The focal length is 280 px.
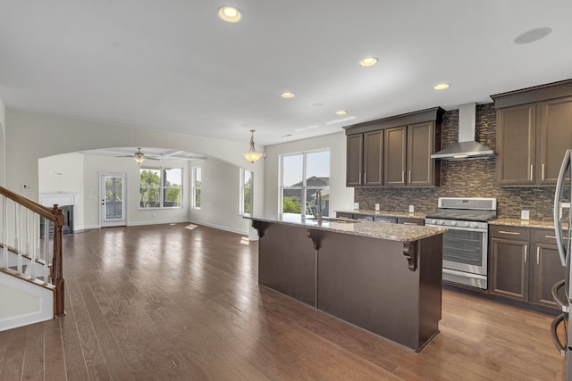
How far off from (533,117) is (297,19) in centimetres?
328

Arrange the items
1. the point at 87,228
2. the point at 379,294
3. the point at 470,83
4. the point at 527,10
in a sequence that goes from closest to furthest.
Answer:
the point at 527,10 < the point at 379,294 < the point at 470,83 < the point at 87,228

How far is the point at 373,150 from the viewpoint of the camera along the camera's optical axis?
511 cm

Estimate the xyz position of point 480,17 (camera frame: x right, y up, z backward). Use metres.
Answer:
(1.41, 1.25, -2.04)

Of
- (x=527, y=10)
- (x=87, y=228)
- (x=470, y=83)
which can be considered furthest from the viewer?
(x=87, y=228)

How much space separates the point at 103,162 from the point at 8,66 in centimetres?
752

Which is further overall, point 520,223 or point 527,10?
point 520,223

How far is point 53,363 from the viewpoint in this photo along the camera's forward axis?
7.28 feet

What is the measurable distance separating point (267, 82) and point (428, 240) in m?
2.41

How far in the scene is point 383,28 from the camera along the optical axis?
7.16ft

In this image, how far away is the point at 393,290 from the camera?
2584 mm

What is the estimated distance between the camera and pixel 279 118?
489 cm

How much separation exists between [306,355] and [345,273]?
923 millimetres

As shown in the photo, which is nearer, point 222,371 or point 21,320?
point 222,371

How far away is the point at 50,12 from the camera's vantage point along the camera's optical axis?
6.61ft

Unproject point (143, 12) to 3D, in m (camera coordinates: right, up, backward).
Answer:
(-1.01, 1.27, -2.00)

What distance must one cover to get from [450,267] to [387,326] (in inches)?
73.0

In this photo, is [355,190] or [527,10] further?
[355,190]

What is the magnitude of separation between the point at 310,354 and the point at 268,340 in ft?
1.40

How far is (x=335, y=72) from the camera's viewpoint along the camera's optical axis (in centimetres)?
301

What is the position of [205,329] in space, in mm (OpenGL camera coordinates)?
(-798, -1376, -2775)

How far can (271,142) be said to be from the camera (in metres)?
7.25

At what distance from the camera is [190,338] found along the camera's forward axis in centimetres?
261
